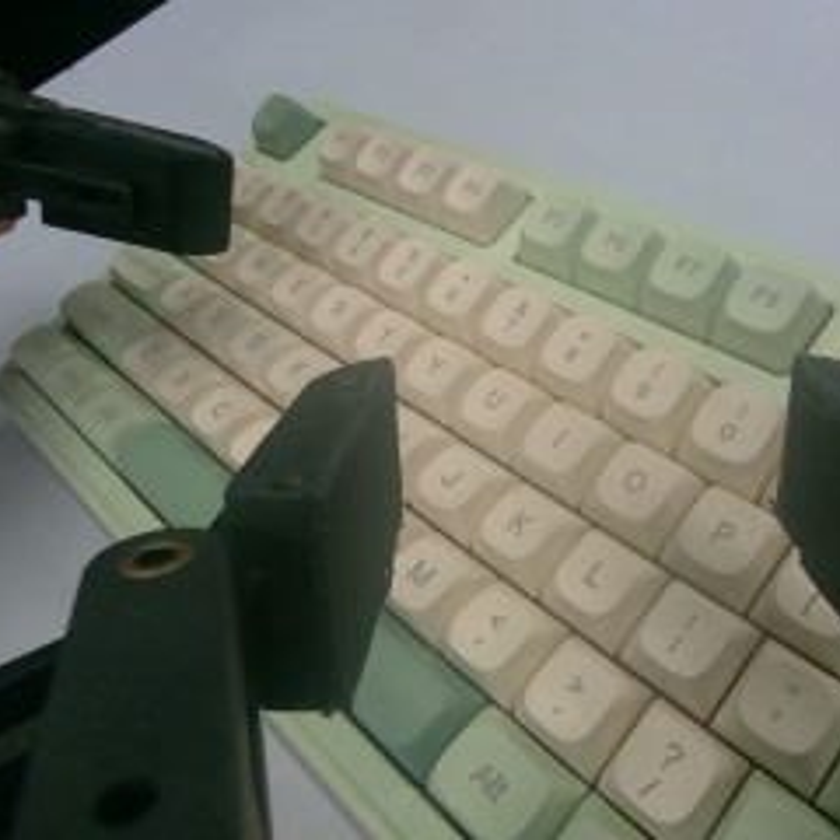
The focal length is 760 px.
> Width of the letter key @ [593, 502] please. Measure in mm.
18 millimetres.
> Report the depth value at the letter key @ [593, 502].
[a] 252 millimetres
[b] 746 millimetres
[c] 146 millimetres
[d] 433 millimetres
c
